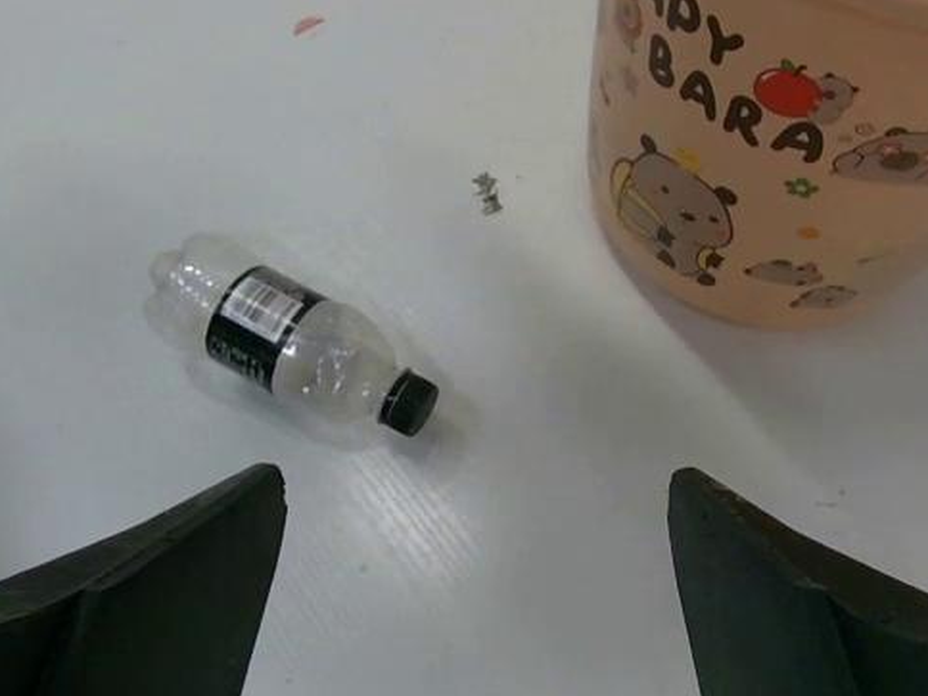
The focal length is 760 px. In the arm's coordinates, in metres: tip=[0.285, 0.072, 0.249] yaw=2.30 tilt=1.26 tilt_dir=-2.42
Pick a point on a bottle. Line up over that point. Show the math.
Bottle: pixel (223, 305)
Where the gripper would land: (479, 607)
Error right in the image: about -0.127 m
Error up in the image: about 0.134 m
Image right, in the arm's axes = (cos(yaw), sin(yaw)) = (cos(2.30), sin(2.30)) = (-0.666, 0.746)
Image up, in the arm's axes = (-sin(yaw), cos(yaw)) = (-0.746, -0.666)
Move = error right * image right + error up * image up = -0.127 * (-0.666, 0.746) + 0.134 * (-0.746, -0.666) = (-0.015, -0.184) m
New position = tip + move = (0.285, 0.072) + (-0.015, -0.184) = (0.270, -0.112) m
Distance to move = sqrt((-0.015)^2 + (-0.184)^2) = 0.185 m
Lined up already (within 0.02 m)? 0.185 >= 0.02, so no
